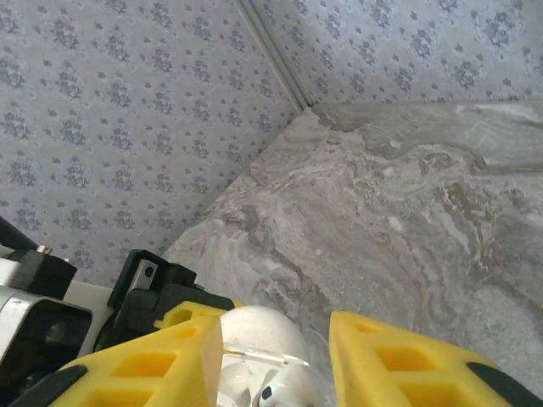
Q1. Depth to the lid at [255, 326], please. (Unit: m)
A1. It's 0.121 m away.

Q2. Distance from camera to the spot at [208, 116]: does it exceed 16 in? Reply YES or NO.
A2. YES.

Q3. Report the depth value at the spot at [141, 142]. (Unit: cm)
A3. The spot at [141, 142] sits about 70.6 cm away.

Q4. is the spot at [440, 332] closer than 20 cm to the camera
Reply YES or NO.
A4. NO.

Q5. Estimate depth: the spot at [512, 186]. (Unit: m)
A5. 0.389 m or so.

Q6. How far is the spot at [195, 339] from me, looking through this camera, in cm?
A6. 7.5 cm.

